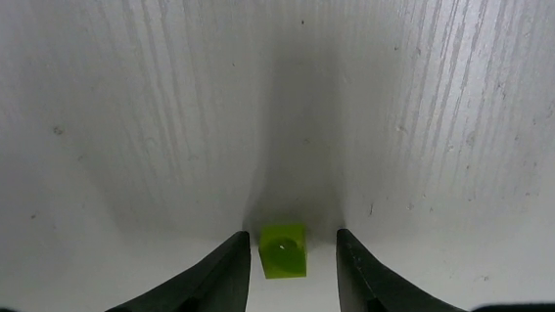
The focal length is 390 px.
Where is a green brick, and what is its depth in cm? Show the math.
Position in the image: (283, 244)
Opposite edges: (281, 225), (284, 276)
Apparent span = sqrt((284 - 281)^2 + (276 - 225)^2) = 51 px
Real span: about 2.0 cm
Distance = focal length * real span / apparent span = 390 * 2.0 / 51 = 15.3 cm
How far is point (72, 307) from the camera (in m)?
0.184
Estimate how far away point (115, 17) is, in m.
0.108
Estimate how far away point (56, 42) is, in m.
0.113
